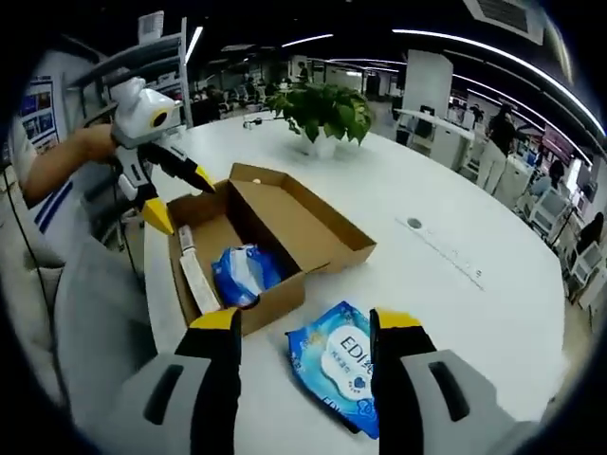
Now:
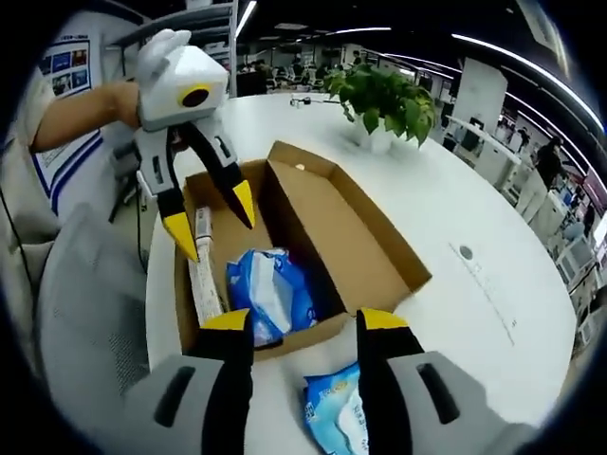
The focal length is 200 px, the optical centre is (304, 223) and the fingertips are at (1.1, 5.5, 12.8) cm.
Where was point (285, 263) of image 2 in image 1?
[255, 253]
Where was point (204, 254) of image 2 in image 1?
[191, 257]
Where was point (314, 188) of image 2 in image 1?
[270, 195]
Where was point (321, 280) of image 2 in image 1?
[282, 256]
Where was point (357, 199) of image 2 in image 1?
[306, 198]
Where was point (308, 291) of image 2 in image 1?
[274, 268]
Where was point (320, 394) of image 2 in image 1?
[300, 345]
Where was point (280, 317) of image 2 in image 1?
[255, 287]
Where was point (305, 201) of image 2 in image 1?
[264, 206]
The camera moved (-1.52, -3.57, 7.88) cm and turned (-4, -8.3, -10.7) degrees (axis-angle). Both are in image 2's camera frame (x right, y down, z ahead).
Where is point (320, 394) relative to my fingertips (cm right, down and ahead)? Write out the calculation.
Same point in image 1: (300, 345)
Lens distortion: too large to triangulate
Estimated depth ≈ 14.1 cm
Right of the camera ≈ 1.5 cm
Down from the camera ≈ 16.6 cm
From the fingertips = (right, down, depth) - fingertips = (1.5, 16.6, 14.1) - (1.1, 5.5, 12.8) = (0.4, 11.1, 1.3) cm
Would closing now pinch that exact spot? no
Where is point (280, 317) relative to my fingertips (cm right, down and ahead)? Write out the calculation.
Same point in image 1: (255, 287)
Lens distortion: too large to triangulate
Estimated depth ≈ 18.4 cm
Right of the camera ≈ -2.4 cm
Down from the camera ≈ 9.3 cm
From the fingertips = (right, down, depth) - fingertips = (-2.4, 9.3, 18.4) - (1.1, 5.5, 12.8) = (-3.5, 3.8, 5.6) cm
Would closing now pinch that exact spot? no
